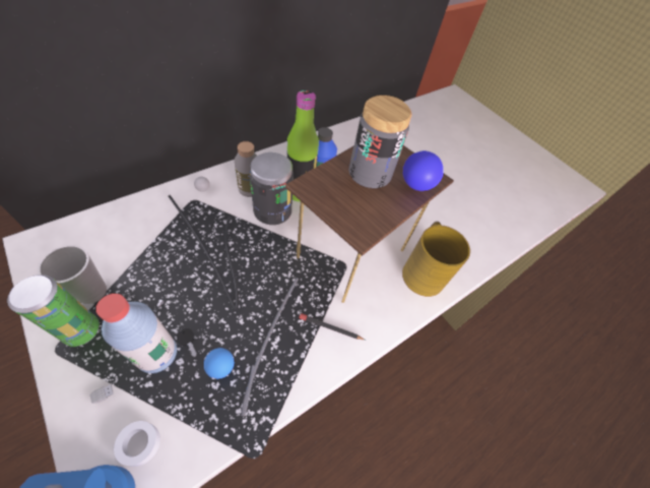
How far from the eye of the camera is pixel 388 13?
92.4 cm

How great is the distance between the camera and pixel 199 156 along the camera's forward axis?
90.9 cm

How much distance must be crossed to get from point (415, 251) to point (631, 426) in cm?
163.2

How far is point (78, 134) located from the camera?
700 millimetres

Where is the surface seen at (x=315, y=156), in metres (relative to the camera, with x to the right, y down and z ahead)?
(-0.018, -0.168, 0.655)

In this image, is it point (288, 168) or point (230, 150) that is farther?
point (230, 150)

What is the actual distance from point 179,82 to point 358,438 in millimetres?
1324

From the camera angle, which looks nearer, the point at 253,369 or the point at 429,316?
the point at 253,369

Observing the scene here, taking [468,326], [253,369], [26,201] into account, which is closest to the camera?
[253,369]

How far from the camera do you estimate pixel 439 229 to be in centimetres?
60.6

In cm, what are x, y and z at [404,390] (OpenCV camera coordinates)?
(33.7, 62.0, 144.8)

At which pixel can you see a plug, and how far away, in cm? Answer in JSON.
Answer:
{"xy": [101, 394], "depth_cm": 48.6}

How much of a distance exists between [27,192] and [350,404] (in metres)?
1.251

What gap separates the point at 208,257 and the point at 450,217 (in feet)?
1.702

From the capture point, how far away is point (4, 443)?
3.941ft

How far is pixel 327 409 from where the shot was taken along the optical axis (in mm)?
1376

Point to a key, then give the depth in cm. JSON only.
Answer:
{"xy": [187, 339], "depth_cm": 54.5}

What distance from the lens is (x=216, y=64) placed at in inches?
29.83

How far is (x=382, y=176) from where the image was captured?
0.483m
